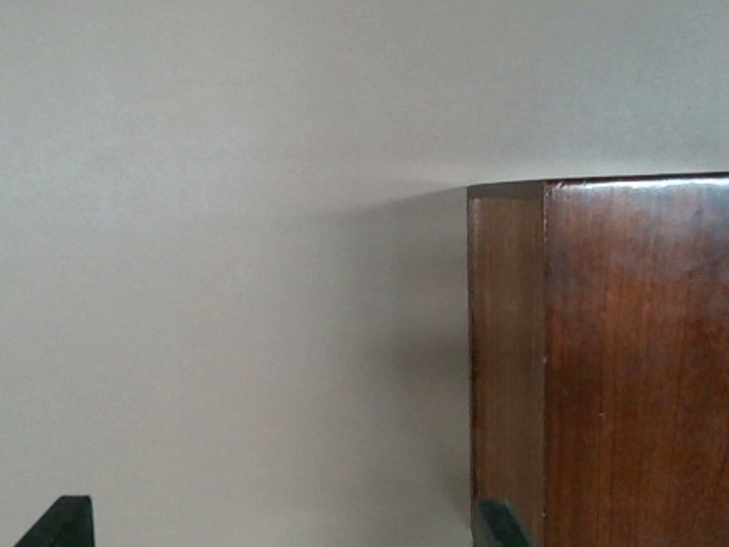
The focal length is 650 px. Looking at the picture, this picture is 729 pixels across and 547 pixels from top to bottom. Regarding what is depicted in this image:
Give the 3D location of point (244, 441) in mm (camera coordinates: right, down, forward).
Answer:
(-121, 168, 637)

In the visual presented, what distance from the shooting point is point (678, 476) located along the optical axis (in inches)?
17.20

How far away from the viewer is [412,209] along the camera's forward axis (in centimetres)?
62.4

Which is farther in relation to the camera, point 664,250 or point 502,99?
point 502,99

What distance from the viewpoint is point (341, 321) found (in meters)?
0.631

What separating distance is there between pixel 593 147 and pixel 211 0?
0.383 m

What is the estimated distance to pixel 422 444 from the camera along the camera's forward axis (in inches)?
25.54

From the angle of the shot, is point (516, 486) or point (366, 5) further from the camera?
point (366, 5)

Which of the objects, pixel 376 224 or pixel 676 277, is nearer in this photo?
pixel 676 277

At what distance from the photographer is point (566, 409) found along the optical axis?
0.427 m

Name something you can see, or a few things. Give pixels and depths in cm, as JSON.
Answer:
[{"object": "box", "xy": [684, 416], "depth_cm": 43.3}]

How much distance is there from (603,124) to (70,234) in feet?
1.700

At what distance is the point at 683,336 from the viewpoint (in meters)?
0.427

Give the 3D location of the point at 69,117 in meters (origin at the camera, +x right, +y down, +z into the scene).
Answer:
(-0.278, -0.147, 0.594)

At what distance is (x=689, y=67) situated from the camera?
0.628 m

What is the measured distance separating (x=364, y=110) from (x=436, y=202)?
110 millimetres

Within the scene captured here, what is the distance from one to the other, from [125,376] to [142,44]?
0.318m

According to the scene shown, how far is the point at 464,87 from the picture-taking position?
61.6cm
